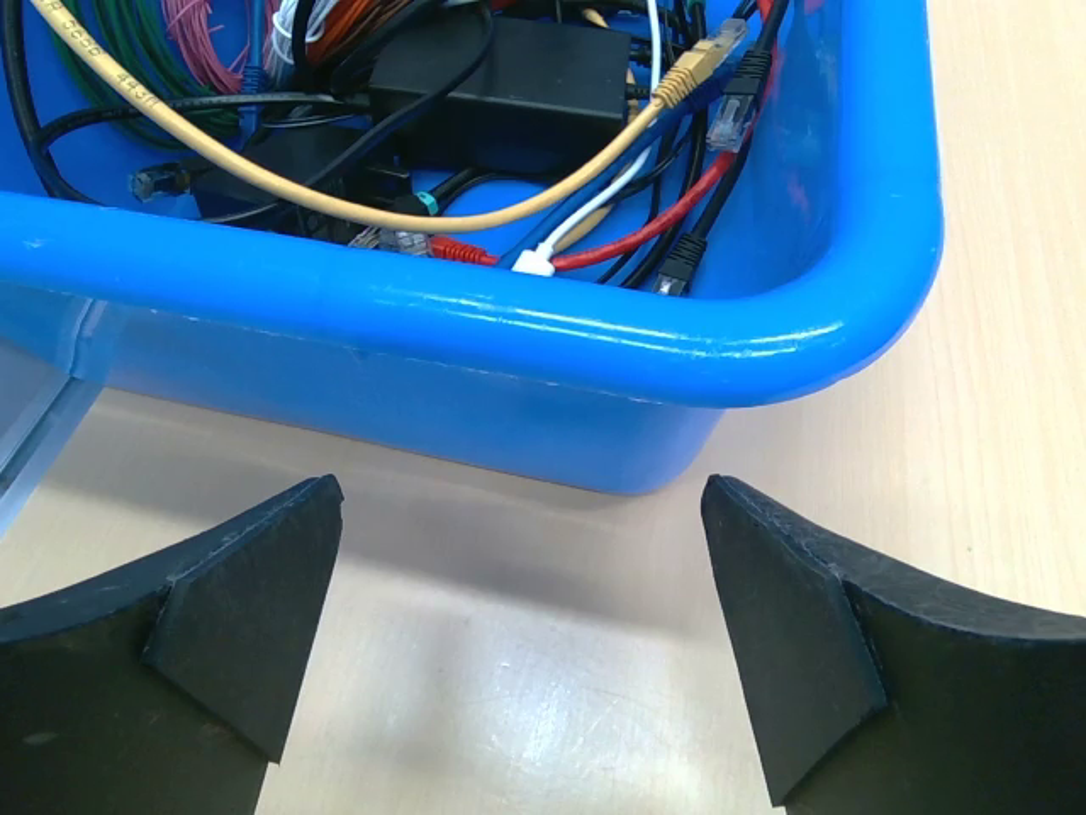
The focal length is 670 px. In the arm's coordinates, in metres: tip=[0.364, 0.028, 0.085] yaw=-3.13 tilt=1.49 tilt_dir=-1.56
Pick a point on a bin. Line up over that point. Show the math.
Bin: pixel (509, 357)
Where the gripper would land: (521, 489)
Offset right in the picture ≈ 0.003 m
Offset up in the picture ≈ 0.001 m
Picture right, in the arm's axes = (cos(yaw), sin(yaw)) = (cos(-3.13), sin(-3.13)) = (-1.000, -0.012)
Picture up, in the arm's axes = (-sin(yaw), cos(yaw)) = (0.012, -1.000)
Move = offset right × picture right + offset up × picture up = 0.003 × (-1.000, -0.012) + 0.001 × (0.012, -1.000) = (-0.003, -0.001) m
New position = tip + move = (0.364, 0.028) + (-0.003, -0.001) = (0.361, 0.027) m
Distance to move = √((-0.003)² + (-0.001)²) = 0.003 m
Lined up before the move (within 0.02 m)? 0.003 < 0.02, so yes
